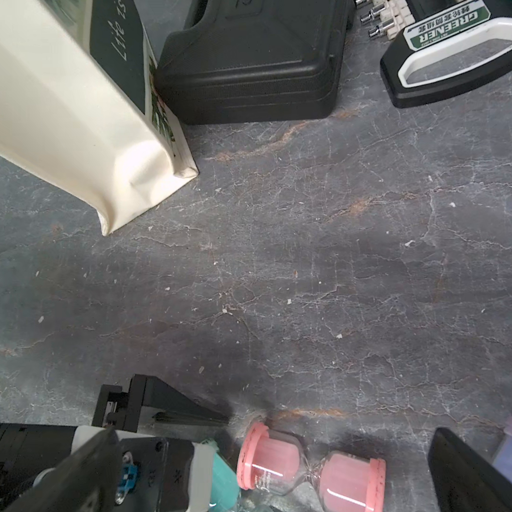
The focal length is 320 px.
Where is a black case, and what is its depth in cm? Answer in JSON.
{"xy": [251, 65], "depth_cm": 29.6}
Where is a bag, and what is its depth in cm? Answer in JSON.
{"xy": [34, 73], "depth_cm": 24.3}
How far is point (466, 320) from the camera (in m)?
0.243
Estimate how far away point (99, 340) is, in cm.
34.0
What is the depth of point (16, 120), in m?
0.252
